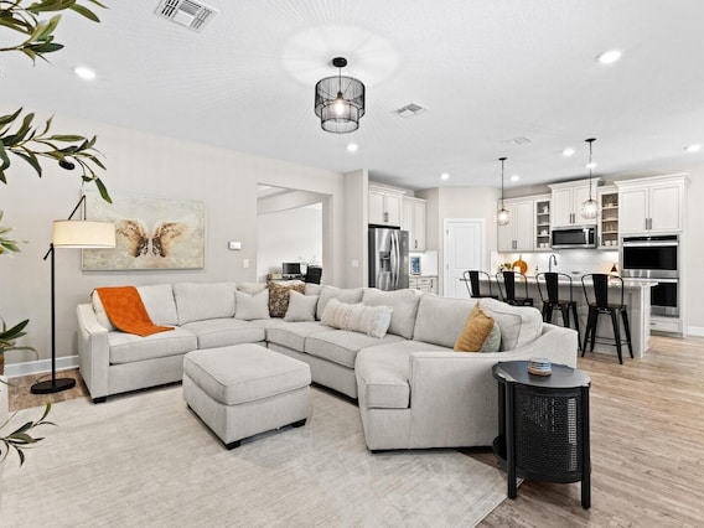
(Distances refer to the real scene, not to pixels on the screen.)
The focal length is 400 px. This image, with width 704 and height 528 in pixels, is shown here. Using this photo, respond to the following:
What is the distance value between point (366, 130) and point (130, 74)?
7.94 feet

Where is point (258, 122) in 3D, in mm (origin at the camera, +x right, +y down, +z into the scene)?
(-1026, -1558, 4386)

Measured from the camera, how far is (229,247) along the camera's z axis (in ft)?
18.2

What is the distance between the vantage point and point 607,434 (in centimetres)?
277

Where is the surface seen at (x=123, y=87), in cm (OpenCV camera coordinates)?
(-201, -156, 353)

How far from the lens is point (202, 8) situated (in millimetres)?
2443

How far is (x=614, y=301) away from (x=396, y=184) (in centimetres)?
428

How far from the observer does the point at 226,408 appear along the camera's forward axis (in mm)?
2550

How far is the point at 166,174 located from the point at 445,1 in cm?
389

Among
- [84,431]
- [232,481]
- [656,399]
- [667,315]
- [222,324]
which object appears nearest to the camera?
[232,481]

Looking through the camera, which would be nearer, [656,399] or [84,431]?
[84,431]

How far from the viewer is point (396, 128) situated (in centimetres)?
458

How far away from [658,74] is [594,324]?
291cm

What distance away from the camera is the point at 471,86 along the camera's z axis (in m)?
3.48

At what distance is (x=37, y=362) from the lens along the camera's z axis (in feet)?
13.6

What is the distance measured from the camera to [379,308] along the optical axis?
3.82 m

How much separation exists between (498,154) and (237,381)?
4807 millimetres

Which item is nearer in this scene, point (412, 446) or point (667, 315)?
point (412, 446)

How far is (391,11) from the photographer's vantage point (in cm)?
247

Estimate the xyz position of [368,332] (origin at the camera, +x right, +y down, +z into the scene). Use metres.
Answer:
(0.16, 0.64, 3.73)

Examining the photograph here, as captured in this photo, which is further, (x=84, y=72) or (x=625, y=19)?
(x=84, y=72)

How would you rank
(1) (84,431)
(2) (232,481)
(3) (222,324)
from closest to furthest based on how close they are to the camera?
(2) (232,481) < (1) (84,431) < (3) (222,324)

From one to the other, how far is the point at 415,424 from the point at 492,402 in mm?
500
